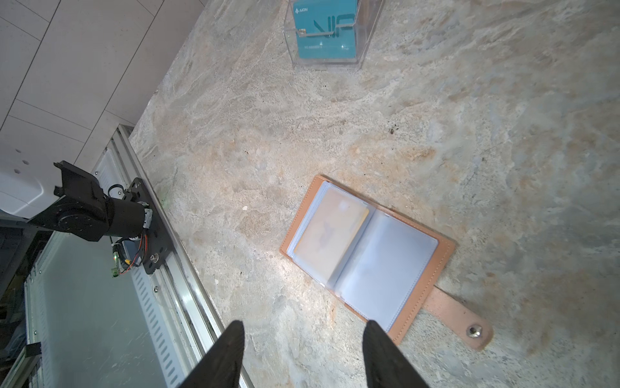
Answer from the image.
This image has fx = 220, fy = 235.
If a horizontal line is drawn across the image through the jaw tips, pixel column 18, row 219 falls above it.
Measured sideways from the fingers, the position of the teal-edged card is 1.2 in to the right.
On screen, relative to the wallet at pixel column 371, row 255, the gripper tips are lower.
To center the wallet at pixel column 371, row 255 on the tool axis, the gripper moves 3.1 in to the right and 2.1 in down.
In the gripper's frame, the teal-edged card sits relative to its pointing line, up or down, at 6.5 in up.
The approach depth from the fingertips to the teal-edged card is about 11.0 in.
